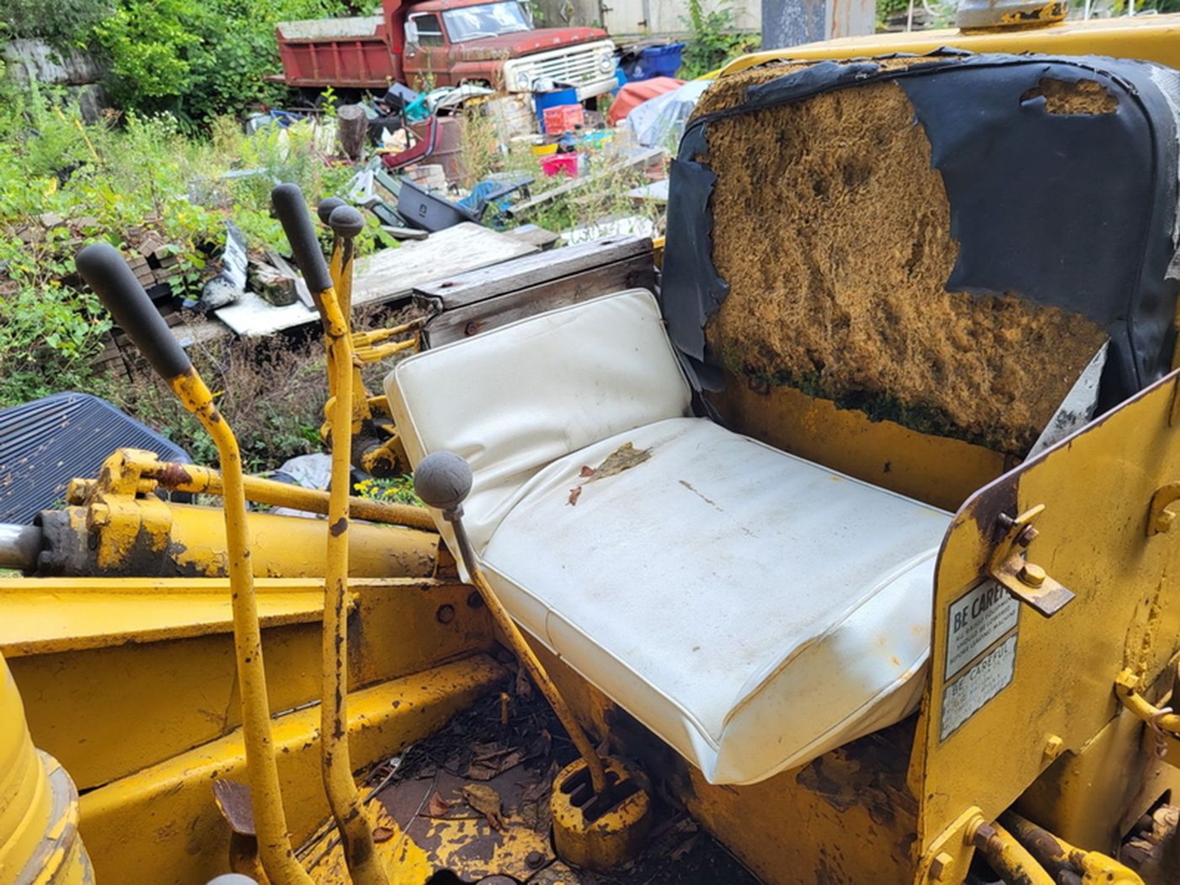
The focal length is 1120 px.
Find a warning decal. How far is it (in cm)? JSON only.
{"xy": [977, 687], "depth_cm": 103.3}
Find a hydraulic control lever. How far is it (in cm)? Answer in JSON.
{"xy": [450, 497], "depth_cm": 118.7}
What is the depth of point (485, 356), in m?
1.580
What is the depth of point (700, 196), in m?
1.644
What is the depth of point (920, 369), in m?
1.411
